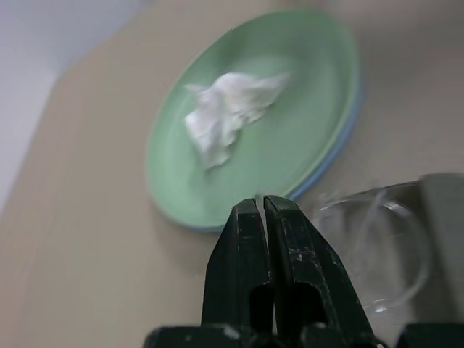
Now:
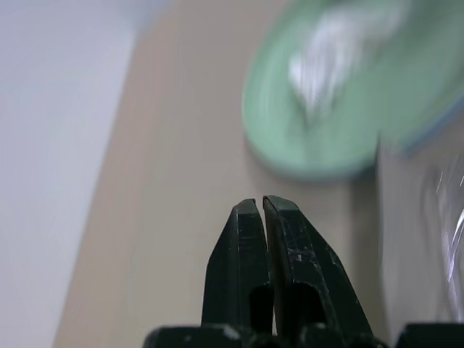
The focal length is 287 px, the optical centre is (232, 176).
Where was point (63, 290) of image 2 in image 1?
out of view
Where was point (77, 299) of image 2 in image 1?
out of view
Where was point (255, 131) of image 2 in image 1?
[158, 183]
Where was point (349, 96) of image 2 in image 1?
[243, 149]
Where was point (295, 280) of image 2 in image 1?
on the gripper
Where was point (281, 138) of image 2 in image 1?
[182, 190]
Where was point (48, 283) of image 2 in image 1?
out of view
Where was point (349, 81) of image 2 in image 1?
[244, 135]
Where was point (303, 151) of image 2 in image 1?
[201, 203]
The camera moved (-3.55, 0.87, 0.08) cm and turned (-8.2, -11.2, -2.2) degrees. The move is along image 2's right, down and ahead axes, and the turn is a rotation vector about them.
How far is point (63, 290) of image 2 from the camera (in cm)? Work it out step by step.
Match in image 1: out of view, so can't triangulate
Estimated depth ≈ 50.1 cm
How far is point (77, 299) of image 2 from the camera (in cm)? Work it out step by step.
Match in image 1: out of view, so can't triangulate
Estimated depth ≈ 44.5 cm
